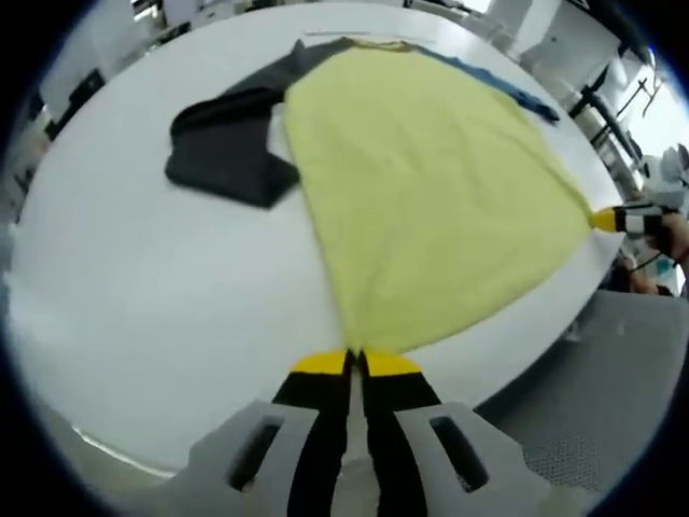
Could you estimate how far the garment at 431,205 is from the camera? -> About 6.3 inches.
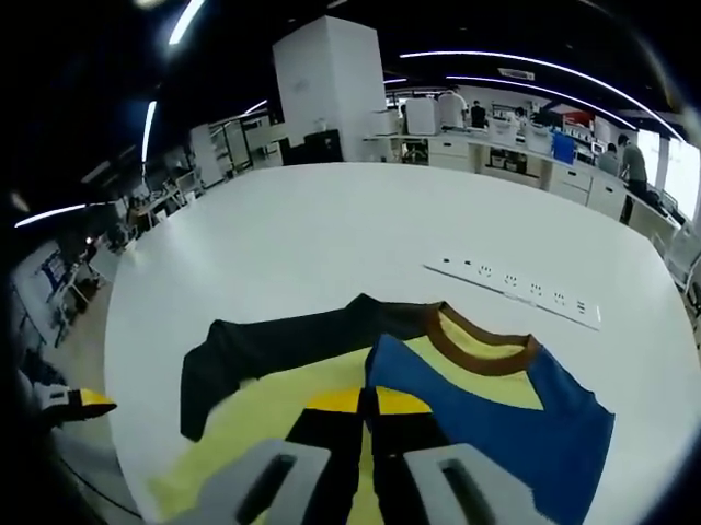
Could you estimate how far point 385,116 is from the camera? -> About 74.2 inches.
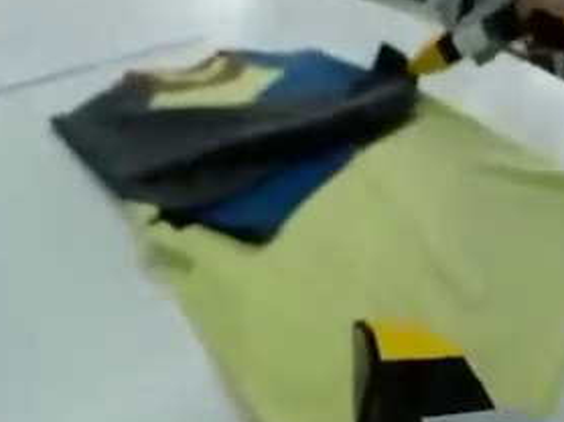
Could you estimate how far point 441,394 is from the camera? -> About 3.4 inches.
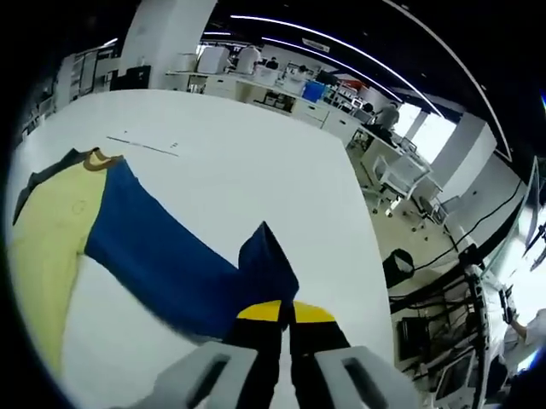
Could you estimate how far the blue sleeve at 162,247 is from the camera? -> About 7.1 inches.
